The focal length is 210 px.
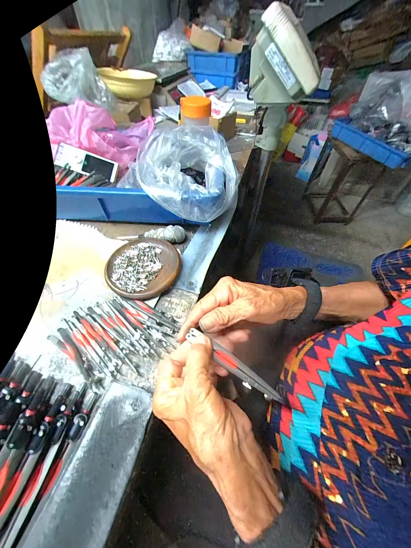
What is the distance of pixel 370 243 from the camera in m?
1.338

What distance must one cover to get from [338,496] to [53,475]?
0.239 meters

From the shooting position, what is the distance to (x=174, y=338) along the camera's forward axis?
276 mm

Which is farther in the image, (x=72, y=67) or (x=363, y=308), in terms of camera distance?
(x=72, y=67)

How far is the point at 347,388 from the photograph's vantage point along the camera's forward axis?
19.2 centimetres

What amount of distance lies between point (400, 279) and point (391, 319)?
5.6 centimetres

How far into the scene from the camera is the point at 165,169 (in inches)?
14.71

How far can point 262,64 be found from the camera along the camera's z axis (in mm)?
421

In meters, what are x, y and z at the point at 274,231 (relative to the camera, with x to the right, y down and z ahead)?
(0.452, -0.283, 1.368)

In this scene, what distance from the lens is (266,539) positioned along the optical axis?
0.427 feet

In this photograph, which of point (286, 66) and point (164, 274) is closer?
point (164, 274)

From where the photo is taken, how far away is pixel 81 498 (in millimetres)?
176

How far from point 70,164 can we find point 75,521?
0.555 meters

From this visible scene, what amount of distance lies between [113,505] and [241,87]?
5.045 feet

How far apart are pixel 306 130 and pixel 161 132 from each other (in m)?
2.091

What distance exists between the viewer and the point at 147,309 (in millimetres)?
295

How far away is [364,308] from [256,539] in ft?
0.862

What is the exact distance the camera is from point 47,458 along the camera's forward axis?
0.615 feet

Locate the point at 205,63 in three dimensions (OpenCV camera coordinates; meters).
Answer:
(-0.002, -1.038, 1.022)

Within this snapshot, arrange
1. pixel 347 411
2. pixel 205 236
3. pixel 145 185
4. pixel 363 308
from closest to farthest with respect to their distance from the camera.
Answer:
pixel 347 411, pixel 363 308, pixel 145 185, pixel 205 236

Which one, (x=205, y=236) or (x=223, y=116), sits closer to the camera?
(x=205, y=236)

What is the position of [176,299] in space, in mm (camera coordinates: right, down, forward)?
(-44, 39, 312)

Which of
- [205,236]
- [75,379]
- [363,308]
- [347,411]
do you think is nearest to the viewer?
[347,411]
